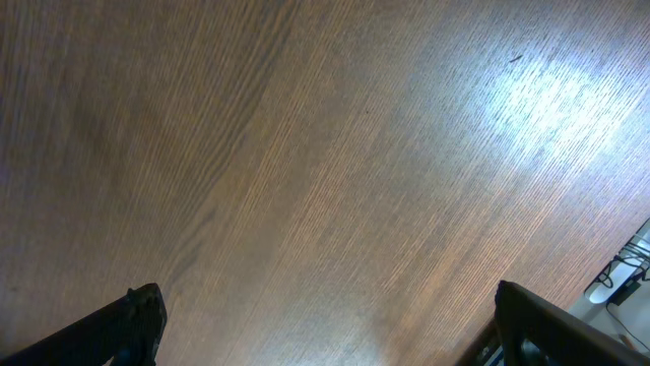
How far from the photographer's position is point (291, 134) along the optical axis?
0.278m

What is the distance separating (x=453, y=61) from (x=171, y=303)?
34.7 centimetres

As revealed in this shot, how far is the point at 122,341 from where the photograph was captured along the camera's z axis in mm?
78

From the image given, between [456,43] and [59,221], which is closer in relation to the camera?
[456,43]

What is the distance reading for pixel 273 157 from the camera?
11.18 inches

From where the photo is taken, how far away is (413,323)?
0.349 metres

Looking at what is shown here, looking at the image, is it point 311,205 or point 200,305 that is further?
point 200,305

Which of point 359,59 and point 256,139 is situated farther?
point 256,139

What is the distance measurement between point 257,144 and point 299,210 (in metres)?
0.070

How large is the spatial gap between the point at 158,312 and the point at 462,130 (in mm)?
261

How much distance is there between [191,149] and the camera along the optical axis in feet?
0.921

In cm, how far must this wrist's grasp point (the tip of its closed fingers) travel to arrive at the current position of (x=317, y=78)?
20.4

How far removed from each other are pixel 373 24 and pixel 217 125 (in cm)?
14.7

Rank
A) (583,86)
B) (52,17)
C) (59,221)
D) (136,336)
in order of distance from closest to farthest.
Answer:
(136,336), (52,17), (583,86), (59,221)

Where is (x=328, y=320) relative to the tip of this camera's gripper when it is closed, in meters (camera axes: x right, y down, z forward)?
(0.007, 0.111, 0.250)

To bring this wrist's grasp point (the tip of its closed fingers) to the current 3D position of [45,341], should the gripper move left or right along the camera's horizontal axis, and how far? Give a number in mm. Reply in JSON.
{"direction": "left", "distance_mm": 54}

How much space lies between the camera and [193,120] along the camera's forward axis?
27.2cm

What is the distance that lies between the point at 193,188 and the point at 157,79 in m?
0.094

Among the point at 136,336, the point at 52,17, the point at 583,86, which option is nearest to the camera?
the point at 136,336

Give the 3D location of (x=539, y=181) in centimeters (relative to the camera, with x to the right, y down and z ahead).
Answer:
(19.7, 0.0, 29.5)

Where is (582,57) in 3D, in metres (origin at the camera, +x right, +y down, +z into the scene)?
(0.207, -0.099, 0.260)

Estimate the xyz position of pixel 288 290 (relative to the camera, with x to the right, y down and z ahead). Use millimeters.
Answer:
(-33, 109, 331)

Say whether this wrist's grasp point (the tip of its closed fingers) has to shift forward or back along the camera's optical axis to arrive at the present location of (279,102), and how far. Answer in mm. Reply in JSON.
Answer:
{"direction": "forward", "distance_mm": 173}

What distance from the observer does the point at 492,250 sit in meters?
0.319

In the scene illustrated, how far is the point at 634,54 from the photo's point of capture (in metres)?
0.260

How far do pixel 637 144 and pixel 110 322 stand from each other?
1.283 ft

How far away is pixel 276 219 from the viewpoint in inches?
11.97
